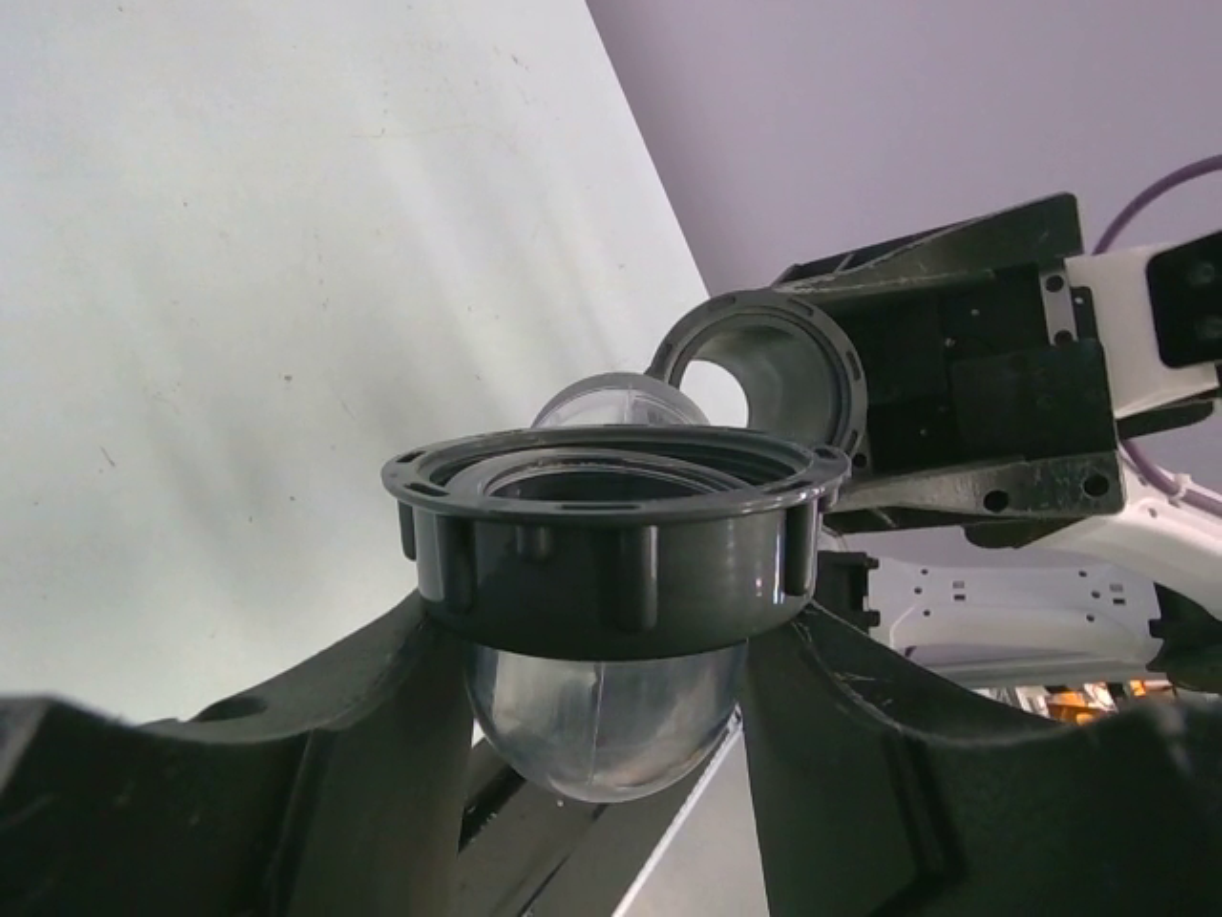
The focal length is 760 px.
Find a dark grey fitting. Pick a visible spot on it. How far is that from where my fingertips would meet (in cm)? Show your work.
Where the fingertips would meet: pixel (607, 557), depth ≈ 14.9 cm
Dark grey fitting: pixel (791, 358), depth ≈ 24.7 cm
Forward = object depth - fingertip depth = 24.7 - 14.9 = 9.8 cm
Right of the fingertips ≈ 5.9 cm
Down from the fingertips ≈ -5.4 cm
Straight-line distance = √(forward² + right² + down²) = √(9.8² + 5.9² + (-5.4)²) = 12.6 cm
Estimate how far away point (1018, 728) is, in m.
0.07
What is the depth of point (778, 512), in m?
0.10
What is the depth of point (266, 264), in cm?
43.5
